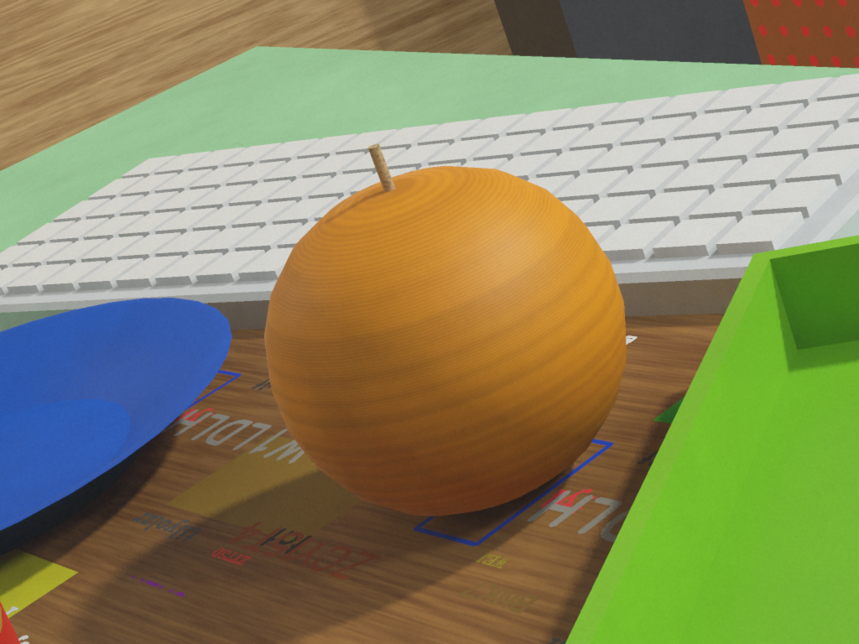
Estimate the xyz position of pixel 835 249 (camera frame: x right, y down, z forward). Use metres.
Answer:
(0.088, -0.016, 0.436)

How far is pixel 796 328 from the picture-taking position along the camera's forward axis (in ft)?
1.469

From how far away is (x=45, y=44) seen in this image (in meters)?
3.164

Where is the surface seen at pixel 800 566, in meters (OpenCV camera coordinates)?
(0.068, 0.045, 0.366)

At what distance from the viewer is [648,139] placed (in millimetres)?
588

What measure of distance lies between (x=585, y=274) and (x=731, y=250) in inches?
3.54

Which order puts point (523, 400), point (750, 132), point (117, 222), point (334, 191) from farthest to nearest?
point (117, 222), point (334, 191), point (750, 132), point (523, 400)

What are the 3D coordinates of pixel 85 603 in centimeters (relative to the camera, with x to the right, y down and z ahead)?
(-8.0, 6.5, 46.4)

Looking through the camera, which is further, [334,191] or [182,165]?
[182,165]

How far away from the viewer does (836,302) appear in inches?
17.39

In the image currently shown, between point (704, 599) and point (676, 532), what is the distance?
0.56 inches

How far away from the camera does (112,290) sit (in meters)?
0.645

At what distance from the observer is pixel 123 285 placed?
64.3 centimetres

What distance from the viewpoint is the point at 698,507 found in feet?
1.235

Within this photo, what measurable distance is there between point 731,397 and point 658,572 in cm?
6.2

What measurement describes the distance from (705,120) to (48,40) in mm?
2695

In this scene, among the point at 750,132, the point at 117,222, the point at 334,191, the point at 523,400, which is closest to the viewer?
the point at 523,400

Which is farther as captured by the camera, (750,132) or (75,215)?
(75,215)

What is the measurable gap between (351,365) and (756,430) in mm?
86

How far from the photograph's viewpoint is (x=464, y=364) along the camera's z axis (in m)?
0.397

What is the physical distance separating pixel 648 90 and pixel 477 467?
12.40 inches

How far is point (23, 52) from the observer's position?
315.5cm

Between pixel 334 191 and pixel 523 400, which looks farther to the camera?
pixel 334 191
